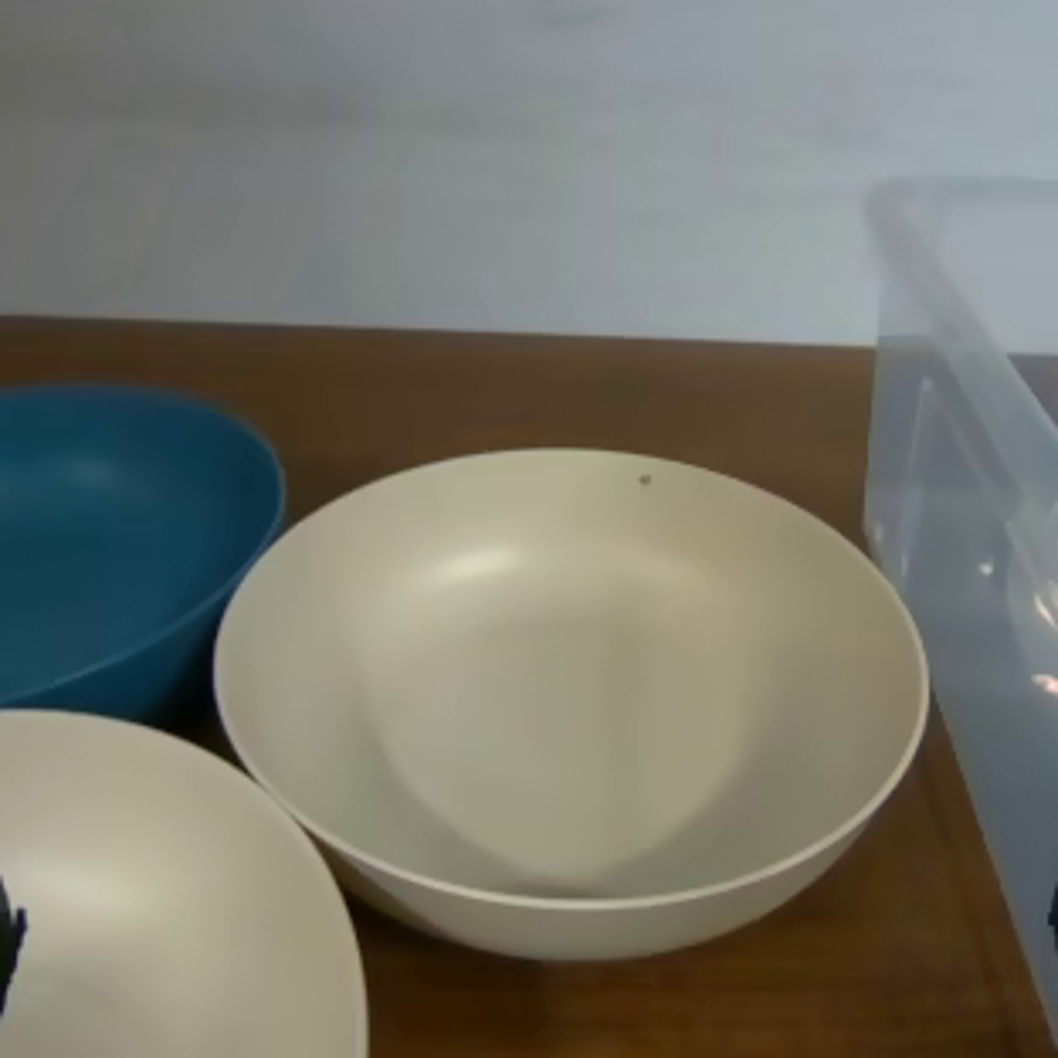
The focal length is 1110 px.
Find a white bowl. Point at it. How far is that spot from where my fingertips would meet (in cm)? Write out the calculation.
Where the fingertips would meet: pixel (536, 874), depth ≈ 9.5 cm
White bowl: pixel (578, 666), depth ≈ 37.3 cm
Forward = object depth - fingertip depth = 37.3 - 9.5 = 27.8 cm
Right of the fingertips ≈ 1.1 cm
Down from the fingertips ≈ 2.8 cm
Distance = √(forward² + right² + down²) = √(27.8² + 1.1² + 2.8²) = 28.0 cm
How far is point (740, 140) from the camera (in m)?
0.567
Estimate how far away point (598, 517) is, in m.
0.406
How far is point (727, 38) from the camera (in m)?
0.544
